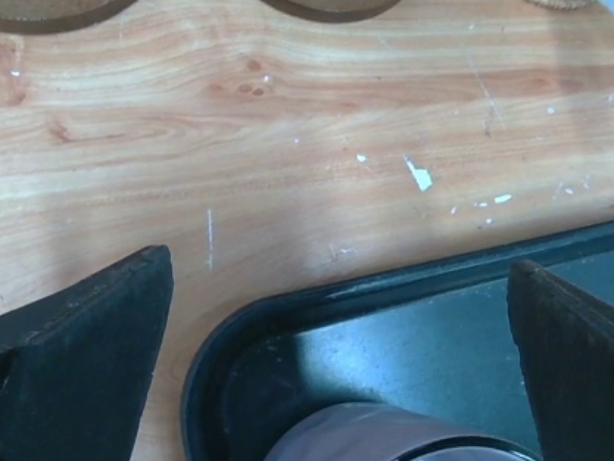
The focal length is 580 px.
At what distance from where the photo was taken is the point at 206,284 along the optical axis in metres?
0.219

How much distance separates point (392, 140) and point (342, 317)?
0.078 meters

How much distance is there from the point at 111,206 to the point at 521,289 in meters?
0.146

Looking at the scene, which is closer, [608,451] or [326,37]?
[608,451]

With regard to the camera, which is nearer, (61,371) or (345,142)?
(61,371)

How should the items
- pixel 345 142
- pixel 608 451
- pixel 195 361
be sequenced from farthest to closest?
pixel 345 142, pixel 195 361, pixel 608 451

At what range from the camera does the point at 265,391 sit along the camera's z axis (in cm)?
21.8

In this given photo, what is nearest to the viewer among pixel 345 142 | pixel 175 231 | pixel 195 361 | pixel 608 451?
pixel 608 451

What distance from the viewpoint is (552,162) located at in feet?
0.875

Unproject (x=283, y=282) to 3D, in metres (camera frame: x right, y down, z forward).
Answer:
(-0.009, 0.020, 0.226)

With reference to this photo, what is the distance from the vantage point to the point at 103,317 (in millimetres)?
111

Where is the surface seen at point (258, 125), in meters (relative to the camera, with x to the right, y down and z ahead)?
(-0.019, -0.042, 0.231)

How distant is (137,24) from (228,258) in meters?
0.098

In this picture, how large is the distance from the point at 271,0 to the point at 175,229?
0.332 ft

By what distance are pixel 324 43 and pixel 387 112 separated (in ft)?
0.132

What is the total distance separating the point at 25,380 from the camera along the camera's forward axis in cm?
8.5

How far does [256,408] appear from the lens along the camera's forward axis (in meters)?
0.217

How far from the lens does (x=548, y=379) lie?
0.385ft

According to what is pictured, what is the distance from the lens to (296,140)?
9.22 inches

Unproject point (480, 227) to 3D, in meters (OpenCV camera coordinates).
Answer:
(0.077, -0.001, 0.252)

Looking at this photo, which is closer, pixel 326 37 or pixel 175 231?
pixel 175 231

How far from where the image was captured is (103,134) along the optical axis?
0.704ft

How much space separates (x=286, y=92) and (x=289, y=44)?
2.1cm
